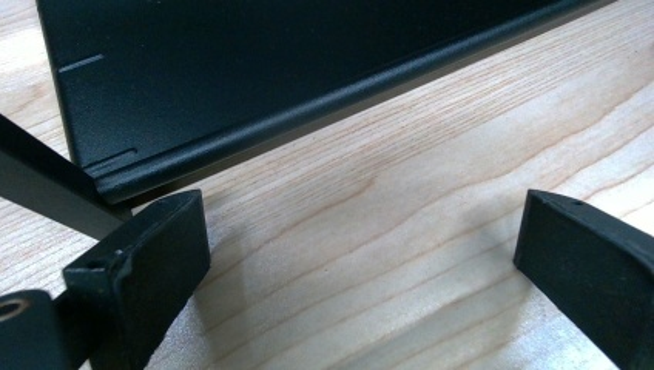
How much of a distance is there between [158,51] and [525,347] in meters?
0.175

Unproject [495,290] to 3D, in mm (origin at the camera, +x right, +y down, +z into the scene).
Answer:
(56, 35, 110)

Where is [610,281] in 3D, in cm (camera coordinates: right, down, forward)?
(5.6, 1.9, 6.6)

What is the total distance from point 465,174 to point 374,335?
6.7cm

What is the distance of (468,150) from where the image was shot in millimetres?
132

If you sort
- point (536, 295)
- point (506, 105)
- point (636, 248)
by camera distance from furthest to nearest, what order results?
point (506, 105)
point (536, 295)
point (636, 248)

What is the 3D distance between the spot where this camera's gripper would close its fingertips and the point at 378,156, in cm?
2.7

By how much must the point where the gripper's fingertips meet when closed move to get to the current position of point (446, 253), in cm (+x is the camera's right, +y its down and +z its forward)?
(3.2, 1.6, 0.2)

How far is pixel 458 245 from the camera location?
0.117 meters

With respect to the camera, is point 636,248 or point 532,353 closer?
point 636,248

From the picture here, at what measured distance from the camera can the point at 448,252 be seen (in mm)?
116

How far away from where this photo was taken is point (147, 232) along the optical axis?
68 millimetres

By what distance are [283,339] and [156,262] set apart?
5.6 centimetres

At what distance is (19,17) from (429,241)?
208 millimetres

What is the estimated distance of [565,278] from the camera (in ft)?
0.249

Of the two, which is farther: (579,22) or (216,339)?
(579,22)

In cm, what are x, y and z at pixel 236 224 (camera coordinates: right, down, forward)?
(-3.3, 1.4, 12.2)

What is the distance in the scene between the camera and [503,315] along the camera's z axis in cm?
10.8

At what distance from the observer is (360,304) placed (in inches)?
4.36

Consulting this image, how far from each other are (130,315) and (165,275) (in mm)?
12

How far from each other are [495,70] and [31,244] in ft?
0.654

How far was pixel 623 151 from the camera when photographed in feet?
0.429

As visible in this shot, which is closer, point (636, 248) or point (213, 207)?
point (636, 248)

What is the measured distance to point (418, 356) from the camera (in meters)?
0.105

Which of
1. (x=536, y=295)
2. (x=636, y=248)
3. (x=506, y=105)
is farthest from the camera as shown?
(x=506, y=105)

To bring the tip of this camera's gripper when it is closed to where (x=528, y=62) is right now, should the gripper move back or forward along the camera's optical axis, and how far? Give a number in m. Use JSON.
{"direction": "forward", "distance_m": 0.037}

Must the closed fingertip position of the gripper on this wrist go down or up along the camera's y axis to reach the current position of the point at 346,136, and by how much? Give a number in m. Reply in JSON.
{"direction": "up", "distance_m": 0.027}
